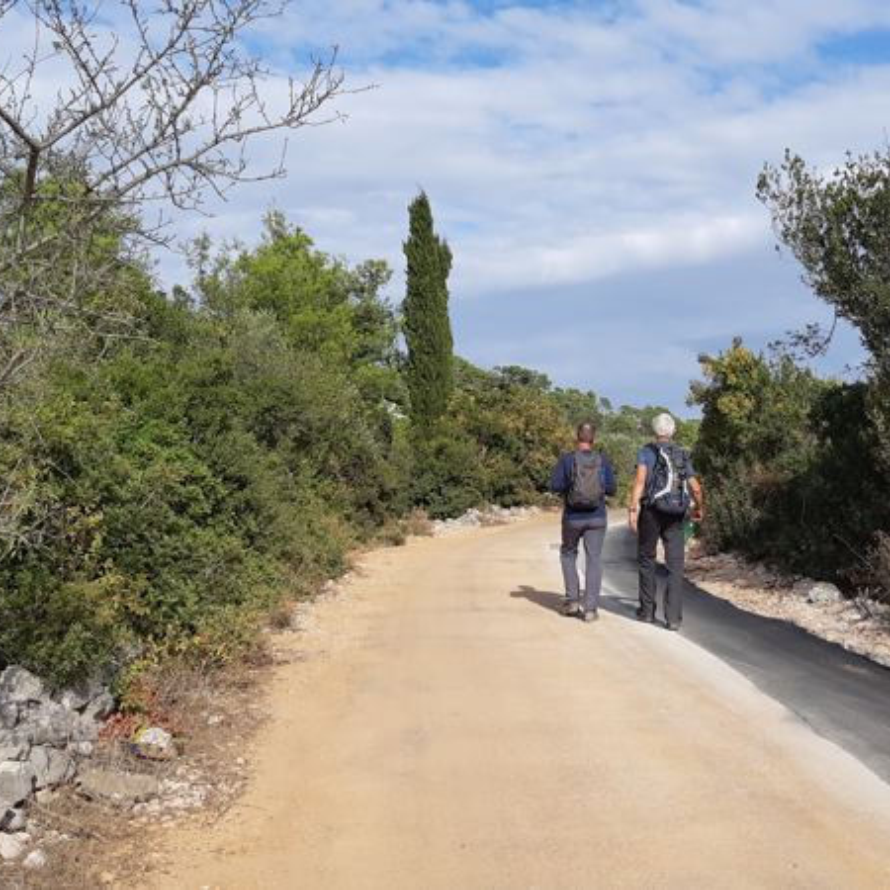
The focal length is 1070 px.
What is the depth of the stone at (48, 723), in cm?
560.5
